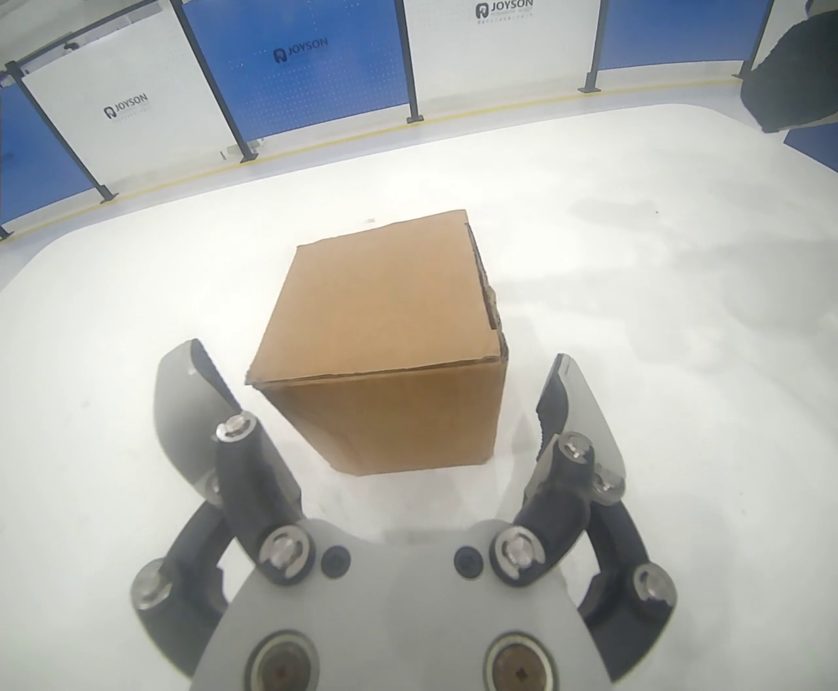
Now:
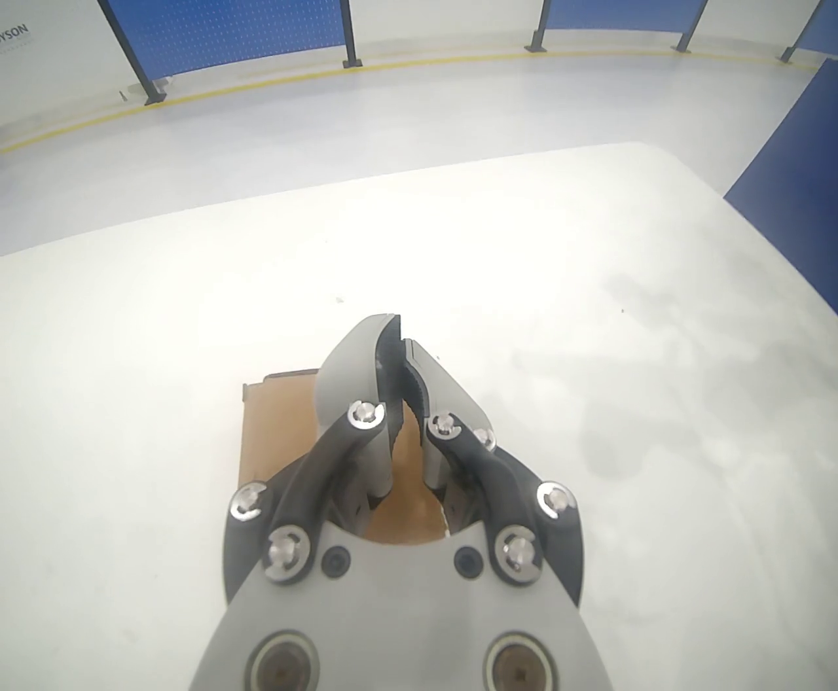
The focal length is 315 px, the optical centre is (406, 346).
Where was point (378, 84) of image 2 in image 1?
[438, 133]
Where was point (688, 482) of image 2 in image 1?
[743, 345]
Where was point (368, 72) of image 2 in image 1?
[429, 124]
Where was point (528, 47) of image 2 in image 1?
[581, 89]
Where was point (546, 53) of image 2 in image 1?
[601, 92]
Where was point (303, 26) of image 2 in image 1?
[372, 90]
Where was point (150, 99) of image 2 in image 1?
[245, 158]
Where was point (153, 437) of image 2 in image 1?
[199, 312]
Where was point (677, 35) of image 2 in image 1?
[738, 63]
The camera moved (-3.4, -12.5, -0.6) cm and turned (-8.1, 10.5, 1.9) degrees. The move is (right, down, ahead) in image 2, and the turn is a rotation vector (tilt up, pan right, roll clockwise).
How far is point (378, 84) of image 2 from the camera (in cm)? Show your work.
Match in image 1: (438, 133)
Lens distortion: too large to triangulate
Depth by eye ≈ 211.4 cm
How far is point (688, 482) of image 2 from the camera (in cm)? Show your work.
Match in image 1: (743, 345)
Lens distortion: too large to triangulate
Depth by eye ≈ 20.3 cm
